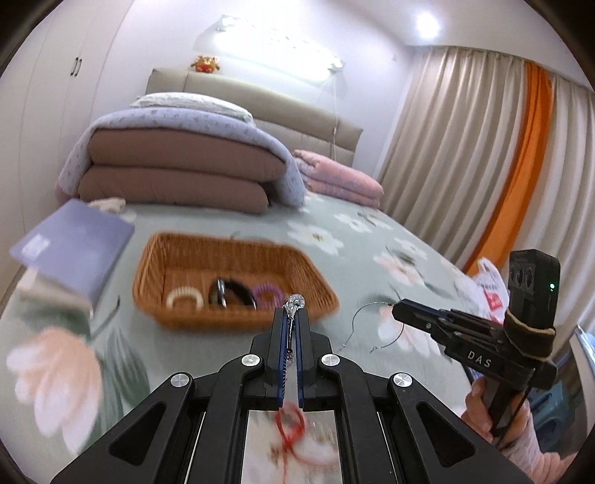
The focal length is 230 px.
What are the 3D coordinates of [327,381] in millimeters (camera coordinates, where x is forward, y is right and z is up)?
(72, 12, -44)

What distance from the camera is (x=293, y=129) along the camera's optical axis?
164.4 centimetres

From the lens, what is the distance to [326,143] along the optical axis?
5.945 feet

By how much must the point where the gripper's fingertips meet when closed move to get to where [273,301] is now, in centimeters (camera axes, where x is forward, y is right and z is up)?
(21.8, -2.9, -3.6)

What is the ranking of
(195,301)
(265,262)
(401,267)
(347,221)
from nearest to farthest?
(195,301) → (265,262) → (401,267) → (347,221)

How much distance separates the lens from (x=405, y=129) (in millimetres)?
1899

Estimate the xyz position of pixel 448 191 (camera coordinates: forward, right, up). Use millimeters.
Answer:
(1545, 1298, 524)

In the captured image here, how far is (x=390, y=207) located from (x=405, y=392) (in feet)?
7.71

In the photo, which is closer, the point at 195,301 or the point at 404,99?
the point at 195,301

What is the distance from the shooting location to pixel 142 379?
189 mm

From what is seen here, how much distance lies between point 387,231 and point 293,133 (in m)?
1.10

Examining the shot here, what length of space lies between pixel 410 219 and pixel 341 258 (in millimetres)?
1599

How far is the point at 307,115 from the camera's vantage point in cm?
161.2

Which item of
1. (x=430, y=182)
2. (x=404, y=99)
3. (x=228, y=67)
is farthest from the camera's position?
(x=404, y=99)

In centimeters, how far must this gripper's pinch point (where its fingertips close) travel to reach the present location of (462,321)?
12.8

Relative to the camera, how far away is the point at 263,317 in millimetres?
269

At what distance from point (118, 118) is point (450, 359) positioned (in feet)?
3.26

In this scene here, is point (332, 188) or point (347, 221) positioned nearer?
point (347, 221)

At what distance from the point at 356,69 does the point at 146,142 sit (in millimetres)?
2130

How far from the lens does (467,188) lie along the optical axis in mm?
1374

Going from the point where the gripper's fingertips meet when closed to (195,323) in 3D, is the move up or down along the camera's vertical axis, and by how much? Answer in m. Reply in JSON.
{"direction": "down", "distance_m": 0.052}

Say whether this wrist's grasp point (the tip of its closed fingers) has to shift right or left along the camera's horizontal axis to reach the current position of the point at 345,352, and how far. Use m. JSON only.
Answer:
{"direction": "right", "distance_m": 0.084}

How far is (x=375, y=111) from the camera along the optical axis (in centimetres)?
193.5

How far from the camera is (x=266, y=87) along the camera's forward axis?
4.925 ft

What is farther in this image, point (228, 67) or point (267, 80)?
point (267, 80)

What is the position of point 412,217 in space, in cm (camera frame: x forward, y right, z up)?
(188.1, 108.8, 33.6)

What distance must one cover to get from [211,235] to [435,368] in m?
0.57
